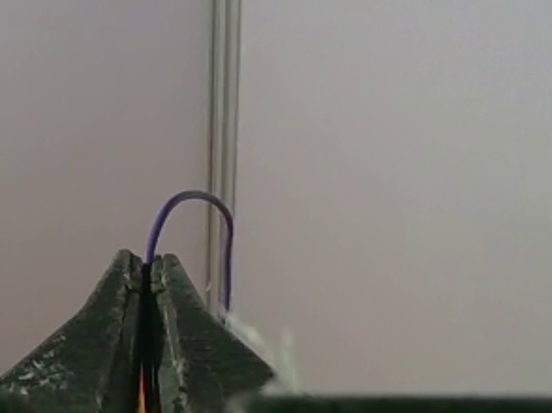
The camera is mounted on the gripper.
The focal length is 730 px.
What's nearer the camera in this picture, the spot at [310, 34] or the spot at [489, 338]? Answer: the spot at [489, 338]
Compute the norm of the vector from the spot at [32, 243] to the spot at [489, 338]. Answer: 582mm
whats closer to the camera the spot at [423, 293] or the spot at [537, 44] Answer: the spot at [537, 44]
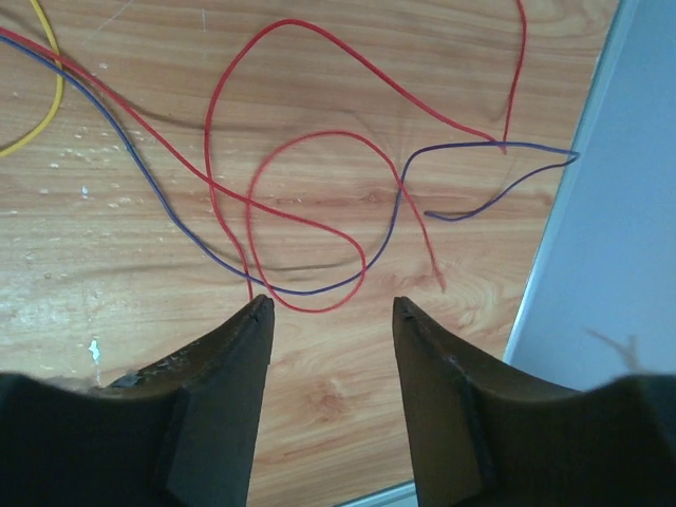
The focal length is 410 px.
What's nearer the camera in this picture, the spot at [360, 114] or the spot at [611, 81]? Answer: the spot at [360, 114]
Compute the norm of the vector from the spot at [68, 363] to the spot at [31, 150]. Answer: 103mm
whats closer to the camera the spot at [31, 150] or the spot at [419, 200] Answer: the spot at [31, 150]
